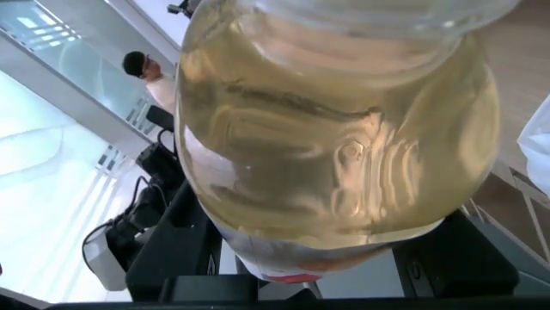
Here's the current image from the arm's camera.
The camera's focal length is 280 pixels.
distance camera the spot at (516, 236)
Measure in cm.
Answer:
around 79.0cm
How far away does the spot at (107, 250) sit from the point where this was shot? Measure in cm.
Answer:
around 51.9cm
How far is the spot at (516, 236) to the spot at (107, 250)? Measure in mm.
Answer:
around 1037mm
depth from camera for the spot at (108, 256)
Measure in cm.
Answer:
around 52.1cm
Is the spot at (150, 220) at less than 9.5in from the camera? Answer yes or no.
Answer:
no
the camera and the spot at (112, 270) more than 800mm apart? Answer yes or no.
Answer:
no
